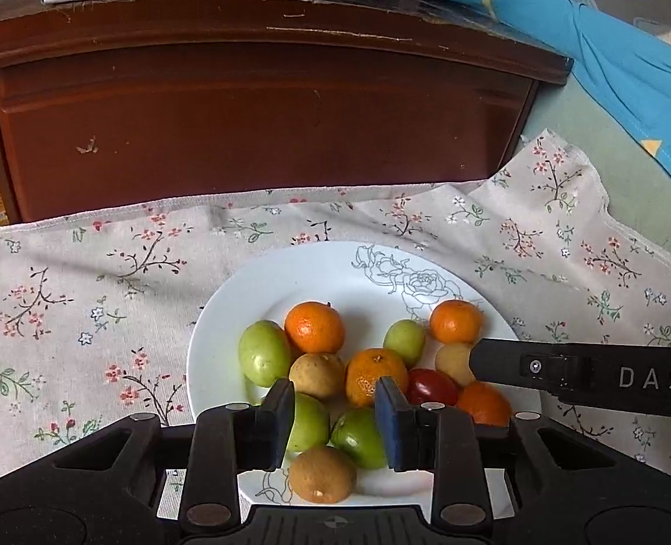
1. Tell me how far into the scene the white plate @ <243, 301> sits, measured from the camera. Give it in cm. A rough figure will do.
approx. 25 cm
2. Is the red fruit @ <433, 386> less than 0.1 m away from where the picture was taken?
no
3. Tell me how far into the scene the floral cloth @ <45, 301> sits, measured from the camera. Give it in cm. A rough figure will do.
approx. 23 cm
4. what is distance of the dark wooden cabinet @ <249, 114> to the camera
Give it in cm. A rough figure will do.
approx. 28 cm
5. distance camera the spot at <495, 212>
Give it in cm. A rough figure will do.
approx. 40 cm
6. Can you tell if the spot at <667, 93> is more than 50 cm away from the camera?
no
